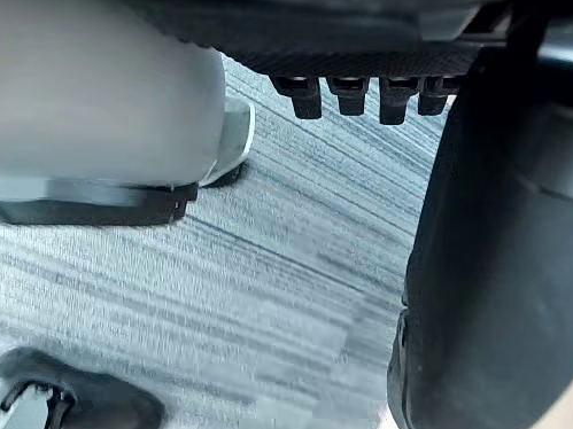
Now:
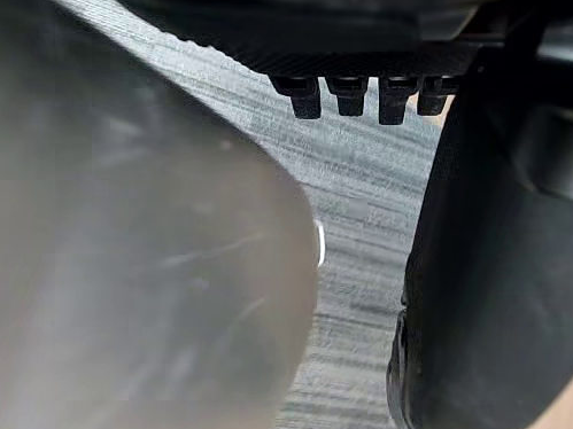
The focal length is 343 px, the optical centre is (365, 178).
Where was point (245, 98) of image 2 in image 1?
hidden
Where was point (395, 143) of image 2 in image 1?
hidden
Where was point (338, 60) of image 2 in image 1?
on the gripper
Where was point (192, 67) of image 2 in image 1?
out of view
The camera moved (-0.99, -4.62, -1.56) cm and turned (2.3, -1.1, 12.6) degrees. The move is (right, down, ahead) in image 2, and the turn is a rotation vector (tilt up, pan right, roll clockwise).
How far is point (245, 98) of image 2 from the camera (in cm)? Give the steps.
Match in image 1: hidden, so can't triangulate
Depth by eye ≈ 52.8 cm
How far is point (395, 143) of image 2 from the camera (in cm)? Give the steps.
Match in image 1: hidden, so can't triangulate
Depth by eye ≈ 61.3 cm
